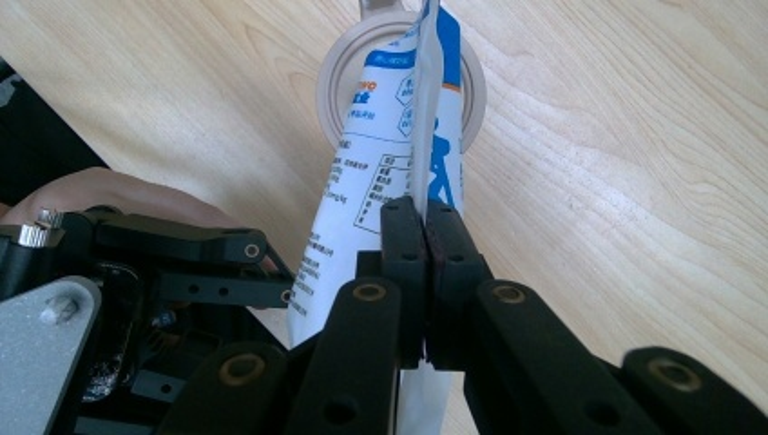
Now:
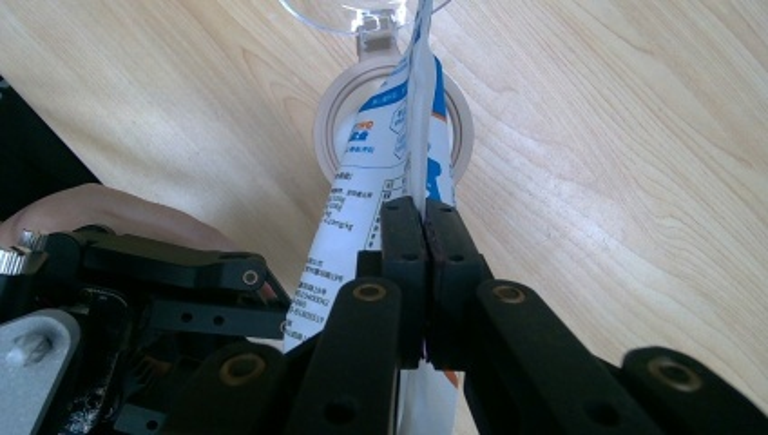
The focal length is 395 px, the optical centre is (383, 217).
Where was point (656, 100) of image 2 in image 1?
[685, 57]
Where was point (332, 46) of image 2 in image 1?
[336, 17]
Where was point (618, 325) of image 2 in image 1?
[648, 299]
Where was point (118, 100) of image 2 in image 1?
[123, 84]
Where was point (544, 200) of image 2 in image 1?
[564, 169]
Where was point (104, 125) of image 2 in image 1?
[110, 110]
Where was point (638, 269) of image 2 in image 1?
[669, 239]
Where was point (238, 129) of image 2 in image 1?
[243, 108]
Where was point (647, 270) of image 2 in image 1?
[679, 240]
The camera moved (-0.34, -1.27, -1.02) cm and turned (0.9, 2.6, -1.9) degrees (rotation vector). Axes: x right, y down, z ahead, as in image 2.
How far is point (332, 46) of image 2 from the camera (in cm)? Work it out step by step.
Same point in image 1: (336, 17)
Lens distortion: small
Without the rotation = (336, 17) rotated by (-0.9, -2.6, 1.9) degrees = (325, 22)
Shift in y = 22 − 46 = -24 px
Pixels from centre = 22 − 217 = -195 px
Depth = (focal length × move down − pixels from centre × move ahead) ÷ shift = (395 × (-1.27) − (-195) × (-1.02)) ÷ (-24) = (-501.65 − 198.9) ÷ (-24) = -700.55 ÷ (-24) = 29.2 cm
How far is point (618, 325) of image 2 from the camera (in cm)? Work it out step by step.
Same point in image 1: (648, 299)
Lens distortion: small
Without the rotation = (648, 299) rotated by (-0.9, -2.6, 1.9) degrees = (621, 311)
Shift in y = 311 − 325 = -14 px
Pixels from centre = 311 − 217 = 94 px
Depth = (focal length × move down − pixels from centre × move ahead) ÷ shift = (395 × (-1.27) − 94 × (-1.02)) ÷ (-14) = (-501.65 − (-95.88)) ÷ (-14) = -405.77 ÷ (-14) = 29.0 cm
